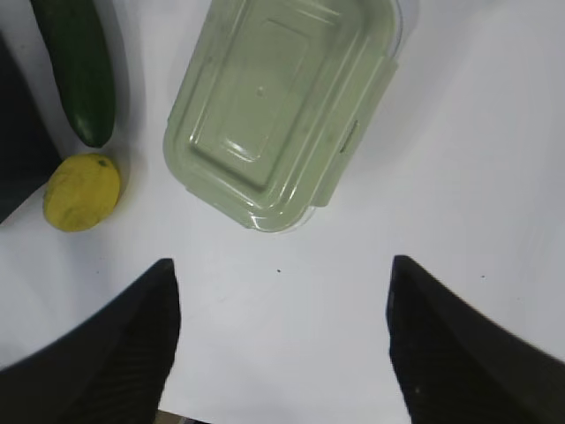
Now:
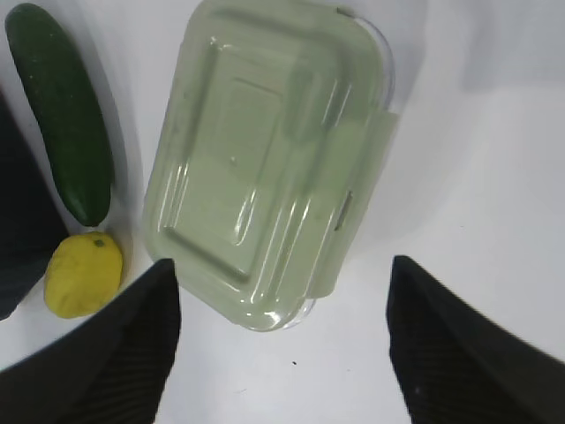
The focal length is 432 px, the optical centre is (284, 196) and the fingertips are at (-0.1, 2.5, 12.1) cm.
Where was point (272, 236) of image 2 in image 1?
[289, 154]
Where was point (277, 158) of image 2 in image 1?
[301, 90]
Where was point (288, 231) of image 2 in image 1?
[304, 149]
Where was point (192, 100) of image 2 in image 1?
[229, 33]
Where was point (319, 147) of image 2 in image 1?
[336, 83]
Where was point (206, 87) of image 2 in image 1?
[240, 23]
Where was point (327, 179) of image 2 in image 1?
[340, 109]
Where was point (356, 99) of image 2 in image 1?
[371, 47]
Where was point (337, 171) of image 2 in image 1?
[349, 103]
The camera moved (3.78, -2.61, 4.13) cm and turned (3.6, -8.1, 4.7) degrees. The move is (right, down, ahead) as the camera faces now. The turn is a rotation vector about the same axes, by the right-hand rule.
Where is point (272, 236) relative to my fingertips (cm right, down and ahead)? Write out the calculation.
Match in image 1: (289, 154)
Lens distortion: small
With the camera's turn undone = (289, 154) rotated by (-3.6, 8.1, -4.7) degrees = (348, 178)
Shift in x = 348 − 272 = 76 px
Pixels from centre = 348 − 284 = 64 px
Depth = (focal length × move right − pixels from centre × move ahead) ÷ shift = (432 × 3.78 − 64 × 4.13) ÷ 76 = (1632.96 − 264.32) ÷ 76 = 1368.64 ÷ 76 = 18.0 cm
Right of the camera = (x − centre x) × depth ÷ focal length = (272 − 284) × 18.0 ÷ 432 = -0.5 cm
Down from the camera = (y − centre y) × depth ÷ focal length = (236 − 196) × 18.0 ÷ 432 = 1.7 cm
Offset = (right, down, depth) − fingertips = (-0.5, 1.7, 18.0) − (-0.1, 2.5, 12.1) = (-0.4, -0.8, 5.9) cm
Between the fingers? no
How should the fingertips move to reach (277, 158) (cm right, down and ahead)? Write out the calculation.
Match in image 1: (301, 90)
Lens distortion: small
With the camera's turn undone = (301, 90) rotated by (-3.6, 8.1, -4.7) degrees = (355, 114)
Shift in x = 355 − 277 = 78 px
Pixels from centre = 355 − 284 = 71 px
Depth = (focal length × move right − pixels from centre × move ahead) ÷ shift = (432 × 3.78 − 71 × 4.13) ÷ 78 = (1632.96 − 293.23) ÷ 78 = 1339.73 ÷ 78 = 17.2 cm
Right of the camera = (x − centre x) × depth ÷ focal length = (277 − 284) × 17.2 ÷ 432 = -0.3 cm
Down from the camera = (y − centre y) × depth ÷ focal length = (158 − 196) × 17.2 ÷ 432 = -1.5 cm
Offset = (right, down, depth) − fingertips = (-0.3, -1.5, 17.2) − (-0.1, 2.5, 12.1) = (-0.2, -4.0, 5.1) cm
Between the fingers? no
